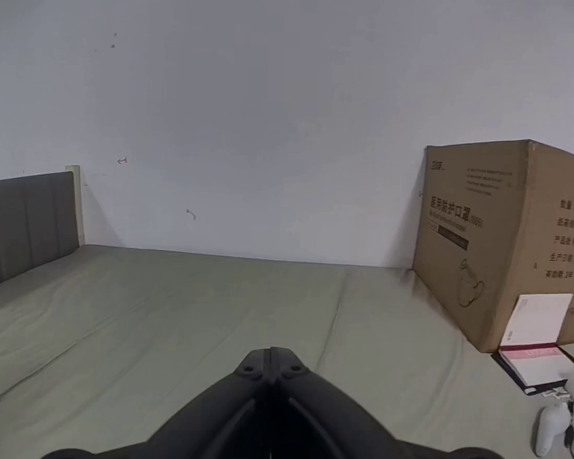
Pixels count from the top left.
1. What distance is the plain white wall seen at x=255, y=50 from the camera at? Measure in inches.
39.5 inches
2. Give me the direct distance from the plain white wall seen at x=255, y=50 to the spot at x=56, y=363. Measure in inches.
46.3 inches
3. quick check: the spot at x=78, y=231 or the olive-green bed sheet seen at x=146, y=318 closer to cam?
the olive-green bed sheet seen at x=146, y=318
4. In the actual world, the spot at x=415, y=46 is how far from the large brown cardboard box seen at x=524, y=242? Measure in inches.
33.9 inches
